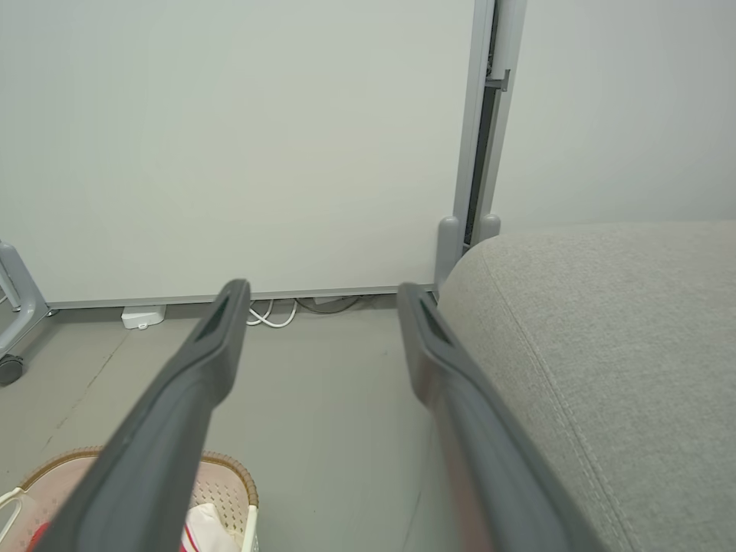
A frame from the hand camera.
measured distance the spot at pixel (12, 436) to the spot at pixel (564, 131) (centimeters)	113.0
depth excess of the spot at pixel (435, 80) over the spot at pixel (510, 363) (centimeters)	29.2
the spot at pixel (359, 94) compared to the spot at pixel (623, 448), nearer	spot at pixel (623, 448)
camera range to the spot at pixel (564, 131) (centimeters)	68.2
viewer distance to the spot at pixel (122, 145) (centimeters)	62.7
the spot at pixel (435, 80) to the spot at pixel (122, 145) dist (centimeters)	56.1
